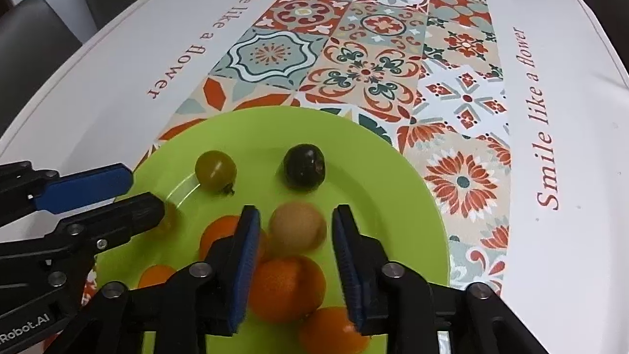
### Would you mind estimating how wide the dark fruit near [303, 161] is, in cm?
Maybe 2.6 cm.

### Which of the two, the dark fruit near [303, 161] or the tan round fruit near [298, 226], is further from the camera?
The dark fruit, it's more distant.

